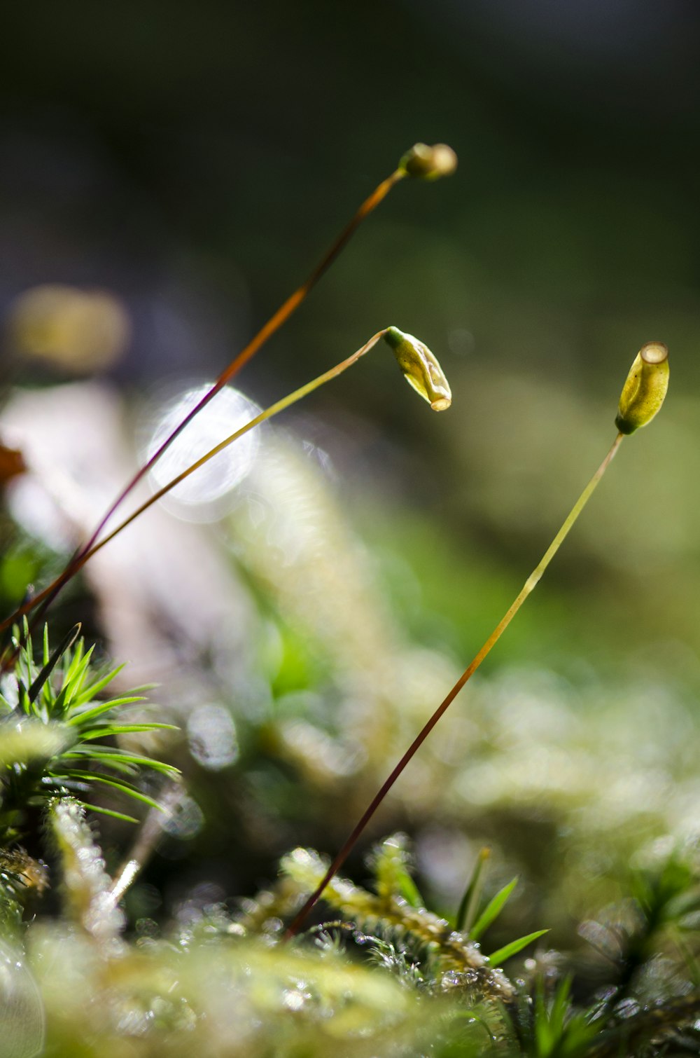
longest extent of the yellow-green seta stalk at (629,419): 2.7 cm
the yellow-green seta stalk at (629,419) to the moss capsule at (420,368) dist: 0.8 cm
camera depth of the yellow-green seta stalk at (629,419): 4.1 cm
